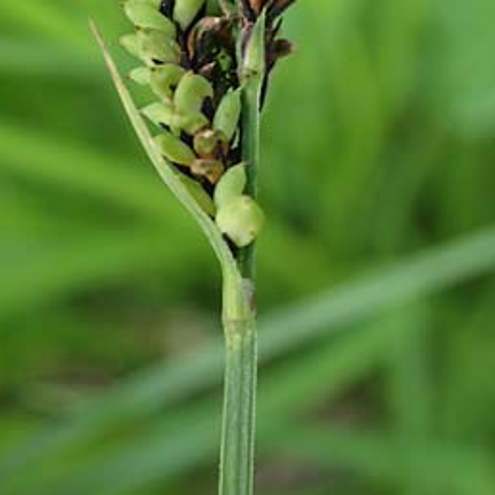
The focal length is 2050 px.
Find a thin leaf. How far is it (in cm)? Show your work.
Pixel: (165, 165)
Endpoints: (91, 22), (233, 275)
Span in pixels = sqrt((233 - 91)^2 + (275 - 22)^2) = 290 px
True span: about 1.5 cm
Distance = focal length * true span / span in pixels = 2050 * 1.5 / 290 = 10.6 cm
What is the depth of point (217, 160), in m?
0.110
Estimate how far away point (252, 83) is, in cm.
10.9
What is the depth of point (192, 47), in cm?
11.1
